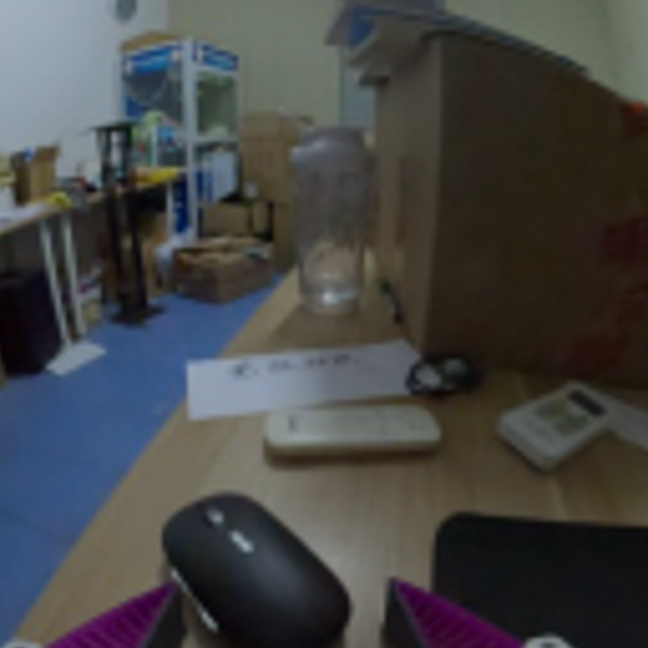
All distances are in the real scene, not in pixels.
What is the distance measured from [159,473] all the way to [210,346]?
1886 mm

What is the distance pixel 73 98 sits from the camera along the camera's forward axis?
2.419 metres

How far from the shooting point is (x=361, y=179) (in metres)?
0.452

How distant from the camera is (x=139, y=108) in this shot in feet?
9.605

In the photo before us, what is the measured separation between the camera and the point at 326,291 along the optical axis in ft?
1.630

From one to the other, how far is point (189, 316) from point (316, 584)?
2.420m

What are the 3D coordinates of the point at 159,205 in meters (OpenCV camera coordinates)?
(-1.116, -0.883, 2.908)

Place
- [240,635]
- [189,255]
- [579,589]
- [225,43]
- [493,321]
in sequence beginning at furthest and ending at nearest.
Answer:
[225,43] > [189,255] > [493,321] > [579,589] > [240,635]

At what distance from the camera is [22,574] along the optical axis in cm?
81.6

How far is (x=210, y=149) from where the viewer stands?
3.209 meters

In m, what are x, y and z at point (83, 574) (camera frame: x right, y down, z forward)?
(-0.122, 0.123, 0.174)

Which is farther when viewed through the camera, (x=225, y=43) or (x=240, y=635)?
(x=225, y=43)

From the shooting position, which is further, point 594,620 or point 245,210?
point 245,210

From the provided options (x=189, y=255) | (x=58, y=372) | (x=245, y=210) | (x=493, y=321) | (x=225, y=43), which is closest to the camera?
(x=493, y=321)

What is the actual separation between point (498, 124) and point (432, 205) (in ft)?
0.318

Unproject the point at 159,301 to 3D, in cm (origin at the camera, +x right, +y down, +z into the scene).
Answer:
(-102.6, -17.4, 268.0)

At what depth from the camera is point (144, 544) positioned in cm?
19.9

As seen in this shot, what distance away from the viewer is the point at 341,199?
1.486 ft

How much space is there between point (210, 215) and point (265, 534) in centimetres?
317.6

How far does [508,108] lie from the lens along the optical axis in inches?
12.22

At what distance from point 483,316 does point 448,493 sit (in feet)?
0.620

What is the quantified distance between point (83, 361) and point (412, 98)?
1991 mm

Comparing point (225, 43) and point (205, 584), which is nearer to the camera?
point (205, 584)
